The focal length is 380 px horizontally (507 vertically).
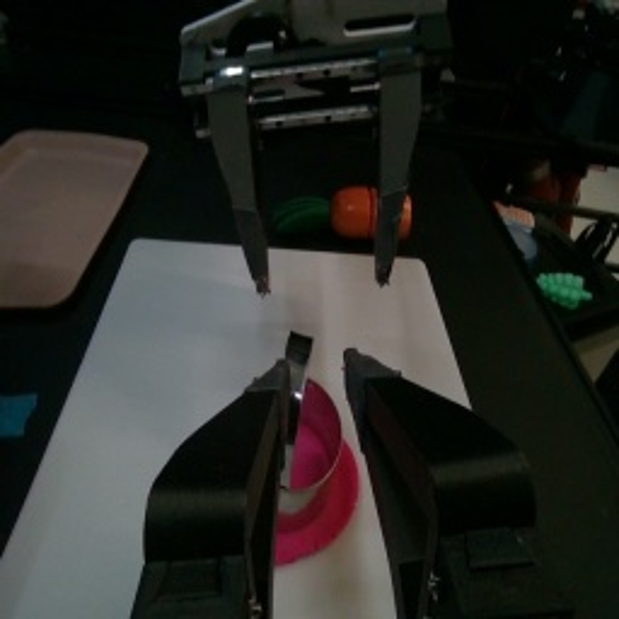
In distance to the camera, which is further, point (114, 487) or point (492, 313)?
point (492, 313)

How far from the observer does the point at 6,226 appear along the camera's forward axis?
343 mm

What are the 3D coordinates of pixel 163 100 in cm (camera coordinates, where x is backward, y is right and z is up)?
(-52.7, -20.9, 22.6)

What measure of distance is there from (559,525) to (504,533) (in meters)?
0.206

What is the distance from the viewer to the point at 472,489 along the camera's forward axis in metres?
0.072

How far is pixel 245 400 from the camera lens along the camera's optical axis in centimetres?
10.7

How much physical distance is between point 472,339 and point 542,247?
428mm

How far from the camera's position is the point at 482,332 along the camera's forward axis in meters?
0.324

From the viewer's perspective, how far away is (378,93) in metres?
0.178

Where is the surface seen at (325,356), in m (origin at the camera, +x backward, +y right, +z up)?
(-0.289, 0.010, -0.024)

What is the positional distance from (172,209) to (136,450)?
8.45 inches

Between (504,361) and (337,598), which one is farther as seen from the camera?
(504,361)

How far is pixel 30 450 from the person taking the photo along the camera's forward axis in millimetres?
223

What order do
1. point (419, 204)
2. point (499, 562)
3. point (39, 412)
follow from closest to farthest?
point (499, 562), point (39, 412), point (419, 204)

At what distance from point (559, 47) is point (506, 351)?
485 millimetres

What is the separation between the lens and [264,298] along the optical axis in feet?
1.046

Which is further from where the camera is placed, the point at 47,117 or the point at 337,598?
the point at 47,117

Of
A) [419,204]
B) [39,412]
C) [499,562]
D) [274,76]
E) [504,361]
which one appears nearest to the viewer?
[499,562]

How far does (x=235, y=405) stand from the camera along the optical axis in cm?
10.4

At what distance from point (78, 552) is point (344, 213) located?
27.6 cm

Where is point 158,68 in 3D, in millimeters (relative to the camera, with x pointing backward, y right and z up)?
(-615, -252, 303)

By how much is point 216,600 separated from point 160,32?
762 millimetres

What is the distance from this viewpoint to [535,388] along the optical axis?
0.293m
